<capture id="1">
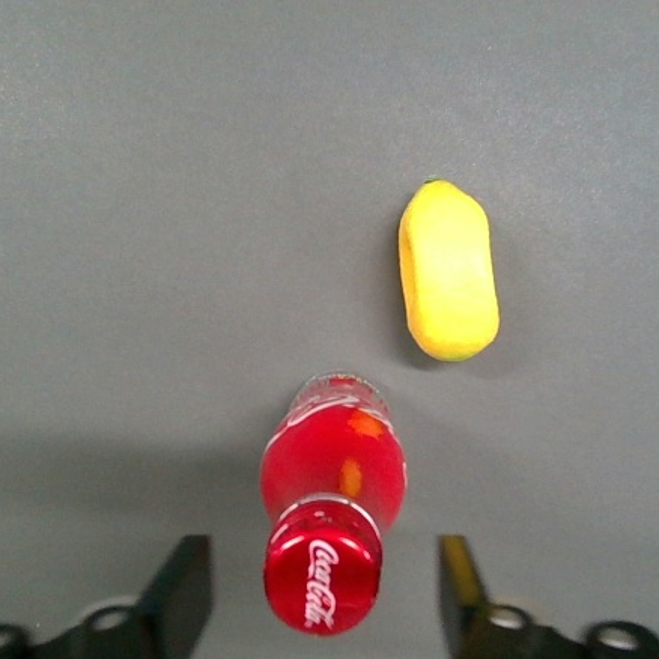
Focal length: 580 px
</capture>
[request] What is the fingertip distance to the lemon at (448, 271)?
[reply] 14.5 centimetres
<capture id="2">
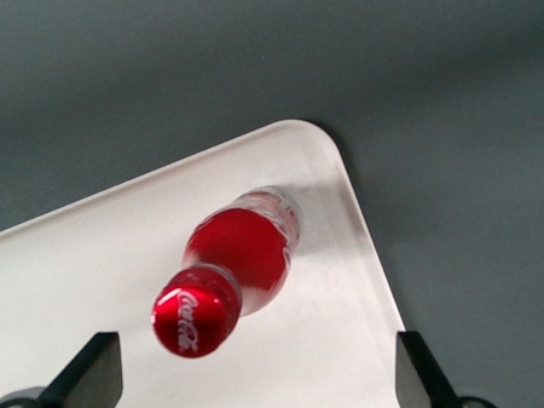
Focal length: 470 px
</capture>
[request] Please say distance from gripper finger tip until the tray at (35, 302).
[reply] 26.2 centimetres
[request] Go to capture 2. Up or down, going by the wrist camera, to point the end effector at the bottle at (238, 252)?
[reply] Up
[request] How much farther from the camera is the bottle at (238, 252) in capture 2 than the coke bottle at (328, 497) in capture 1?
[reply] 6.2 centimetres
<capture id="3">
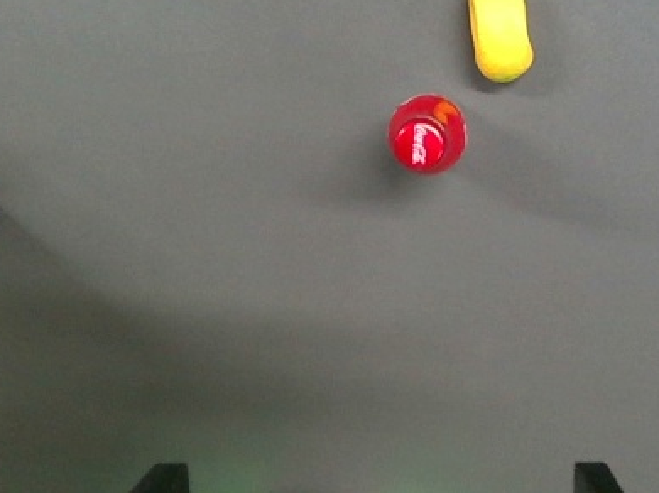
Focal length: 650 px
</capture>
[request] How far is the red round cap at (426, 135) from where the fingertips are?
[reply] 22.5 centimetres
